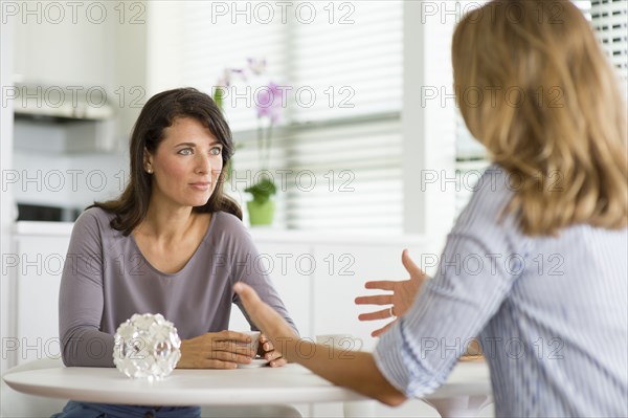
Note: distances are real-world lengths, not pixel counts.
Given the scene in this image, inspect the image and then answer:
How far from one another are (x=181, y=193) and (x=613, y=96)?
3.84ft

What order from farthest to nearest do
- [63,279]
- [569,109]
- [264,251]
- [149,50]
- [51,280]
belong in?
[149,50] > [264,251] > [51,280] > [63,279] > [569,109]

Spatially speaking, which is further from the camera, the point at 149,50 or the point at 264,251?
the point at 149,50

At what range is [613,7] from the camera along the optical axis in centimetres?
315

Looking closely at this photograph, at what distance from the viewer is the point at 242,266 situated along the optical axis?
2.22 metres

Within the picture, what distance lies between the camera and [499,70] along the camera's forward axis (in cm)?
123

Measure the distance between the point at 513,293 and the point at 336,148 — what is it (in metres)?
3.03

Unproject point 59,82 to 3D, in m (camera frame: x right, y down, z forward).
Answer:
(-1.47, -0.73, 5.10)

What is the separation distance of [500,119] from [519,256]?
0.62 ft

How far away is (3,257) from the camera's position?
270cm

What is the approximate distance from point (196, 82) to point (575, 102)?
13.3 ft

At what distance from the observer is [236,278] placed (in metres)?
2.22

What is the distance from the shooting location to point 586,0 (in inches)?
129

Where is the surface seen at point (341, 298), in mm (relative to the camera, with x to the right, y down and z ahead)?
(107, 343, 3410)

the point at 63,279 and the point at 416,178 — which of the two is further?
the point at 416,178

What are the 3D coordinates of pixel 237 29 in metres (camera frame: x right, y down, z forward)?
(-0.43, -0.99, 4.89)

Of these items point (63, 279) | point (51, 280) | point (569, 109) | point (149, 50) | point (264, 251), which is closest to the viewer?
point (569, 109)

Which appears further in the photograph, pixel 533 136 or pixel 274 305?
pixel 274 305

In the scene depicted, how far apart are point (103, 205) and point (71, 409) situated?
1.68ft

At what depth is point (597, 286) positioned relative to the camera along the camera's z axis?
1188mm

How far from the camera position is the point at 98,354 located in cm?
181

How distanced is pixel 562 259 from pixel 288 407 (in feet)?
3.55

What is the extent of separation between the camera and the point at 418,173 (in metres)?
3.76
